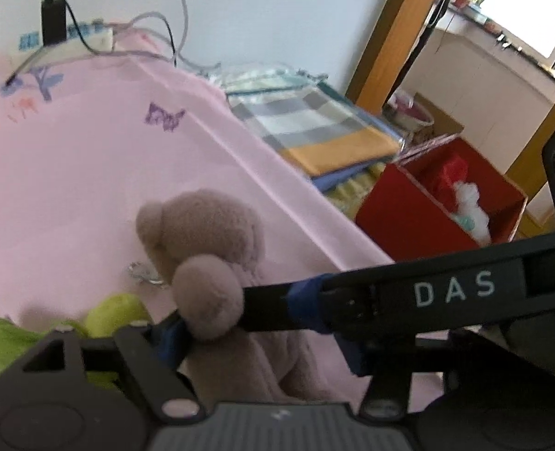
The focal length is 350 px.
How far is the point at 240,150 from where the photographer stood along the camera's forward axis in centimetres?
34.3

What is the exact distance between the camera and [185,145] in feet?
1.08

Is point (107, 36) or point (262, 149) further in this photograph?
point (107, 36)

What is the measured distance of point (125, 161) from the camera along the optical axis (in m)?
0.29

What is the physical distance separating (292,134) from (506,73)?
1930 millimetres

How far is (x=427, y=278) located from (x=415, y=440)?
3.6cm

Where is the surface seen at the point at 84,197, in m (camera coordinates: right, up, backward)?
(-0.159, 0.022, -0.252)

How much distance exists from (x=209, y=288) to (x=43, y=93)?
38.4 cm

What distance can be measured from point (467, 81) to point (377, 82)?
1066mm

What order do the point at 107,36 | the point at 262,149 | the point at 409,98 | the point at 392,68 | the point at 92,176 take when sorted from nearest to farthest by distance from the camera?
the point at 92,176, the point at 262,149, the point at 107,36, the point at 392,68, the point at 409,98

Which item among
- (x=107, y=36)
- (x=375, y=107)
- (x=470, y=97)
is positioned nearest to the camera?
(x=107, y=36)

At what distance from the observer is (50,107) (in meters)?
0.31

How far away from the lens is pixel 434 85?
2.03m

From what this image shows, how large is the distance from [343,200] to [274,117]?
0.667 ft

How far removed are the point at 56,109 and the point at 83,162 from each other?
0.11 m

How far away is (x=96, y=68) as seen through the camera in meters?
0.38

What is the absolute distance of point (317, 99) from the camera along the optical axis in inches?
26.43

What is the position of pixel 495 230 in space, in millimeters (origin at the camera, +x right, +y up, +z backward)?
(384, -9, -520)

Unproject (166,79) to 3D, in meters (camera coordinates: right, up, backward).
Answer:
(-0.144, 0.189, -0.402)

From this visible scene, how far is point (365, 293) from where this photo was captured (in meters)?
0.08

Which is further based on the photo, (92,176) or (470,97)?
(470,97)

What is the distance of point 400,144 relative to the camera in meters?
0.63

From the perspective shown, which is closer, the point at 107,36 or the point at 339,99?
the point at 107,36
